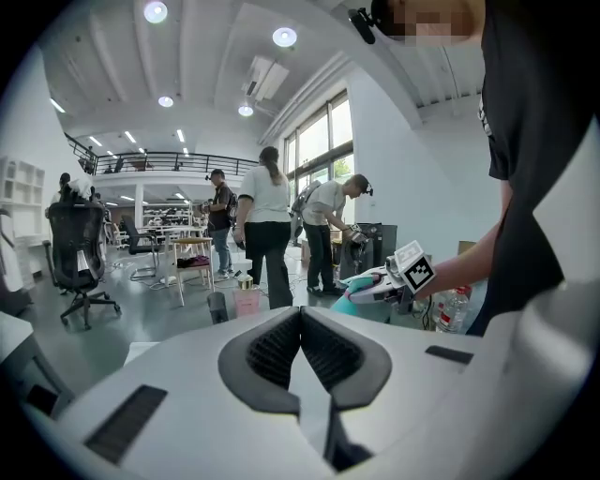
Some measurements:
how about the bottle at (352, 301), is it farther than 0.2 m from the camera
Yes

Find the depth of pixel (347, 217).
Pixel (347, 217) lies at roughly 3.26 m from the camera.

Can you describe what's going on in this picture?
Several people are standing and working in a large, bright indoor space with white walls, tall windows and a railed upper level. Close to the camera, a person in a dark top reaches in with a device that has a black and white square marker on it. Chairs, tables and shelves are spread around the room.

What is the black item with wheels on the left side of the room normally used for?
Sitting on at a desk

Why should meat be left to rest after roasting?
Resting lets the juices settle back through the meat, so less runs out when it is cut.

please estimate depth for pixel (359, 142)
From the viewpoint of this photo, pixel (359, 142) is 2.51 m away.

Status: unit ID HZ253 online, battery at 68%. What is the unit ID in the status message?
The unit ID is HZ253.

Which is farther from the spot the photo was taken from, pixel (169, 200) or pixel (401, 240)?
Between pixel (169, 200) and pixel (401, 240), the one lying at greater depth is pixel (169, 200).

